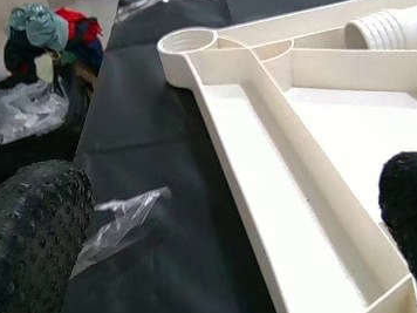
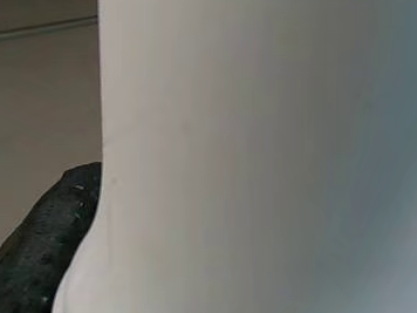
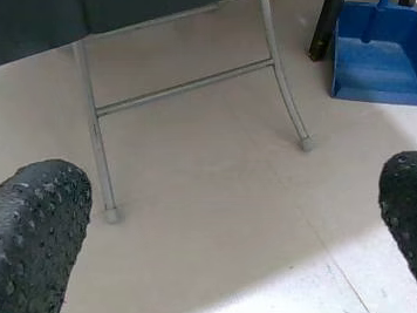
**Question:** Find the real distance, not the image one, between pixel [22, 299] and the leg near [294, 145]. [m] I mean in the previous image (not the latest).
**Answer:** 0.039 meters.

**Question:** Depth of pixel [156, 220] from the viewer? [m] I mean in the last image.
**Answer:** 0.908 meters.

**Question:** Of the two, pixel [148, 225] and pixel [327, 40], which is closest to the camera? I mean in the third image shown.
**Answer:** Pixel [148, 225].

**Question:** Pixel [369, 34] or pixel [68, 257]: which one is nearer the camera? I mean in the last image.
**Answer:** Pixel [68, 257].

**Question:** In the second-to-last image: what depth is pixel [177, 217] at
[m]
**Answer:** 0.062 meters.

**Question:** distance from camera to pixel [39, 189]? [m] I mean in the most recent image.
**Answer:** 0.081 meters.

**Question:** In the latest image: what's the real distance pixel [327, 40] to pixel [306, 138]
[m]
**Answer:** 0.267 meters.

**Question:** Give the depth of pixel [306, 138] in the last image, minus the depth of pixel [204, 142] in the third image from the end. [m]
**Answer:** 0.691 meters.

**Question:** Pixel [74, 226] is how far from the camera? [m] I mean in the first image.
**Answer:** 0.093 meters.

